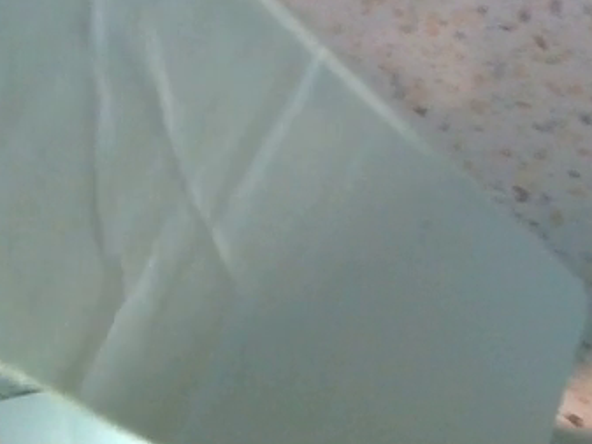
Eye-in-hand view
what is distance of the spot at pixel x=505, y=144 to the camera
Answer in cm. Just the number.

14.2

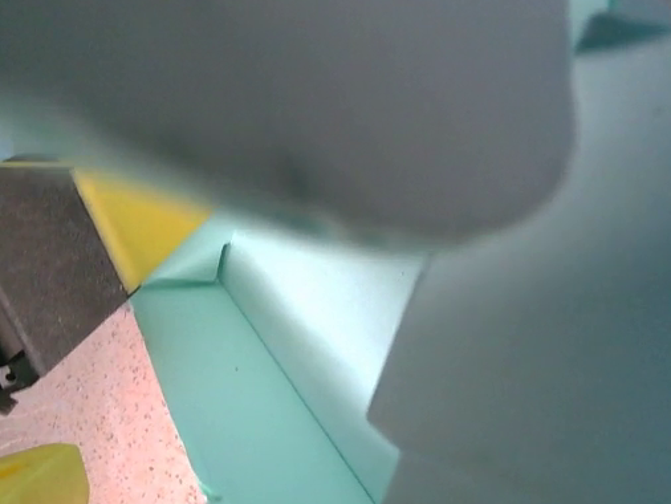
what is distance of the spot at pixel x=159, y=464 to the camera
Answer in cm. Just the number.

25.2

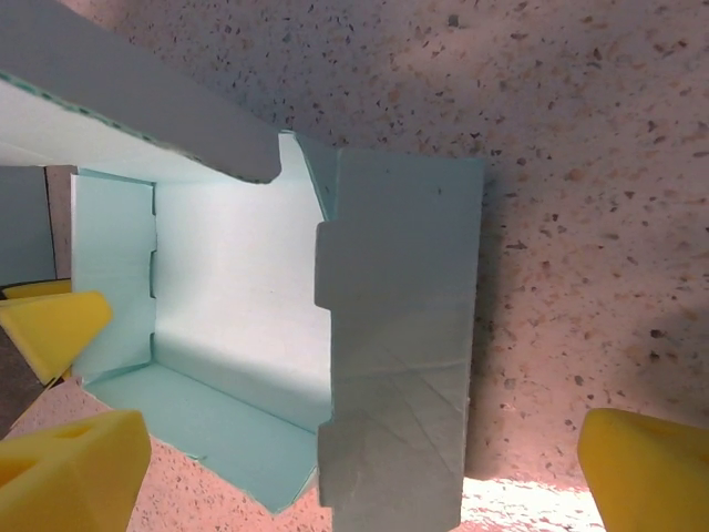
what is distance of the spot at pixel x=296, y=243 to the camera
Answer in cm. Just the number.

16.8

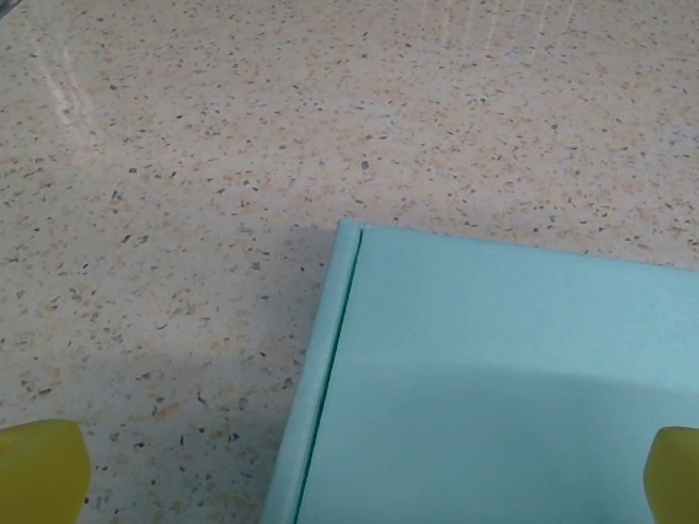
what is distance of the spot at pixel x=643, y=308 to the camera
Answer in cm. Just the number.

14.7

